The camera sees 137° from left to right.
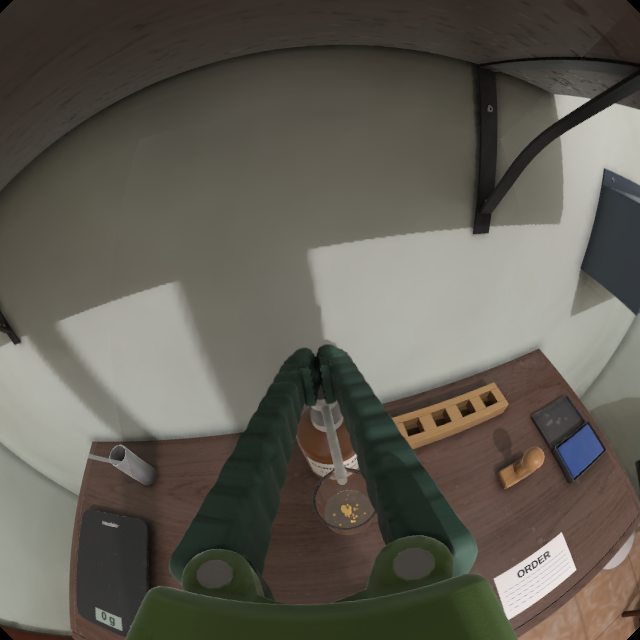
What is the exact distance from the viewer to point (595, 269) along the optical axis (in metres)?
0.29

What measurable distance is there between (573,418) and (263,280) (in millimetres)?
558

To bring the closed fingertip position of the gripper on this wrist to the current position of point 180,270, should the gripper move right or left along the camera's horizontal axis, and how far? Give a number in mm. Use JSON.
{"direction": "left", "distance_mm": 131}

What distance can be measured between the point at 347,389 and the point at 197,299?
184mm

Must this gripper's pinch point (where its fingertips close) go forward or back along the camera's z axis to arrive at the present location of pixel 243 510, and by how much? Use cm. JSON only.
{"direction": "back", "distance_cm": 16.3}

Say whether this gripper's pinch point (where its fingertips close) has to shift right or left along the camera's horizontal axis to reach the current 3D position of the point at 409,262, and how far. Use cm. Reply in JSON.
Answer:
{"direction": "right", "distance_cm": 9.6}

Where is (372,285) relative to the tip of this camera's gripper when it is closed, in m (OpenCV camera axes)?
(0.057, -0.081, 0.049)

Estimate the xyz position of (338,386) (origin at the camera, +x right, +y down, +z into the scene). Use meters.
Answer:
(0.012, 0.041, 0.162)

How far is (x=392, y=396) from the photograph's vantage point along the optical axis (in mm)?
420

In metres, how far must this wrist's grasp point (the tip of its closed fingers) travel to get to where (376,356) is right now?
0.14

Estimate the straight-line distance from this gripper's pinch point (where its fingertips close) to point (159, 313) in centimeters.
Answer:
17.9

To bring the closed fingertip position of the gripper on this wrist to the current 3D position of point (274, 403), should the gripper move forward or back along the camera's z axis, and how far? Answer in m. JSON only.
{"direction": "back", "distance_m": 0.086}

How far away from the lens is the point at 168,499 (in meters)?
0.31

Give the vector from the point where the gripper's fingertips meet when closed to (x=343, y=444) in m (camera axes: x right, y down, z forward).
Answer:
(0.027, 0.091, 0.038)

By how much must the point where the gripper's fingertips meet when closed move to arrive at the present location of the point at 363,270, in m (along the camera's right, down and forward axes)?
(0.046, -0.094, 0.035)

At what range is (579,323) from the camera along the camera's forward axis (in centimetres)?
44.4

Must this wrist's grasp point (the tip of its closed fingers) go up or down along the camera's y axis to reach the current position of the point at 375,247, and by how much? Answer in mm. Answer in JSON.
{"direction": "up", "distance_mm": 115}

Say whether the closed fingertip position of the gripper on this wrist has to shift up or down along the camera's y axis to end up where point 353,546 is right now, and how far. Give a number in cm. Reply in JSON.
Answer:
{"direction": "down", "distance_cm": 24.5}

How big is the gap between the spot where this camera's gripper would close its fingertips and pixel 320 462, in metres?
0.13

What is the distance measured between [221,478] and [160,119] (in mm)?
243
